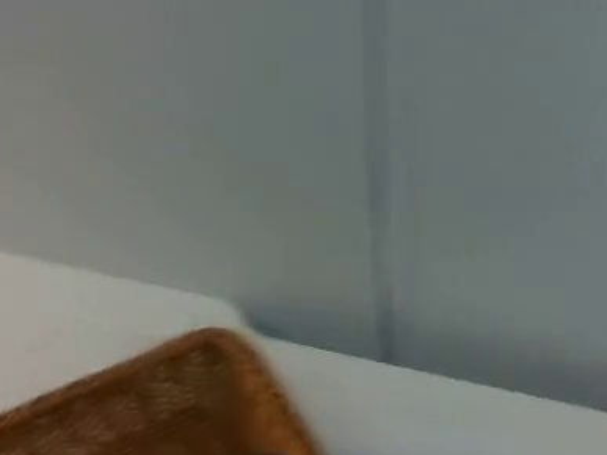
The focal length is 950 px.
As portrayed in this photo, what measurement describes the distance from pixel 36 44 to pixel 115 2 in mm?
84

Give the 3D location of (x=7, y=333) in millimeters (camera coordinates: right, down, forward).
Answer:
(-238, 86, 779)

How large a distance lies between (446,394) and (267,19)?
0.930 ft

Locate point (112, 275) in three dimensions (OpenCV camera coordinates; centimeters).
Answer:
(-16.0, 4.0, 80.4)

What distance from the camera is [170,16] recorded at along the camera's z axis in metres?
0.61

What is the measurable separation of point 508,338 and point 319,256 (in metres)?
0.15

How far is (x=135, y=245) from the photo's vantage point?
76.7 centimetres

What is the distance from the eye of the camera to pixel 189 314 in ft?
2.52

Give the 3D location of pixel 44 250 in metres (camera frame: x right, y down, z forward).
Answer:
(-0.218, 0.020, 0.819)

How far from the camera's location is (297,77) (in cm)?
59.8

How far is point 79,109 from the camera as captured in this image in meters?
0.70

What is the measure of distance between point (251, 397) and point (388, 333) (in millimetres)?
151

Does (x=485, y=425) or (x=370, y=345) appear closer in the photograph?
(x=485, y=425)

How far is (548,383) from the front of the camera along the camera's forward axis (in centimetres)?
67.1

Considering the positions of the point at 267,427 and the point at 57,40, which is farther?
the point at 57,40

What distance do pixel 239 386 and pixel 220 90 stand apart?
19.3 cm

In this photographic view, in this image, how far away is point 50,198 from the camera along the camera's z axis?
0.77m

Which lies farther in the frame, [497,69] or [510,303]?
[510,303]

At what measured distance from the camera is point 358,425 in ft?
2.13

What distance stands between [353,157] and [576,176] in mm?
142

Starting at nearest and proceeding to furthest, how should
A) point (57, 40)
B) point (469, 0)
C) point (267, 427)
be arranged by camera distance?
1. point (469, 0)
2. point (267, 427)
3. point (57, 40)

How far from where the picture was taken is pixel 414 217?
629mm

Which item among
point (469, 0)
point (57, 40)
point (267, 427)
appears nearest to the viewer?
point (469, 0)
